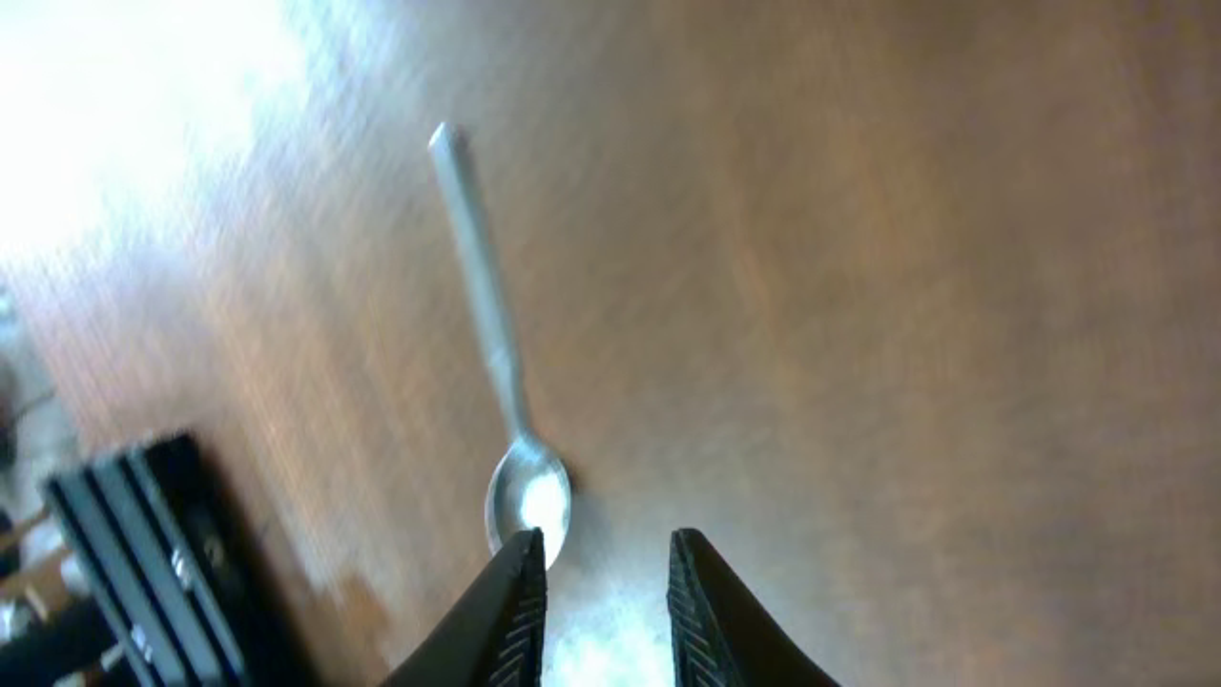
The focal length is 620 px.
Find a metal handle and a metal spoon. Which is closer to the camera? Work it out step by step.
Metal handle: at (447, 145), depth ≈ 18.5 cm
Metal spoon: at (527, 502), depth ≈ 20.7 cm
Compare the depths: 18.5 < 20.7
Answer: metal handle
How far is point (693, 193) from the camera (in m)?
0.170
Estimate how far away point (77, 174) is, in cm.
22.2
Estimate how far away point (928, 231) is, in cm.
15.8
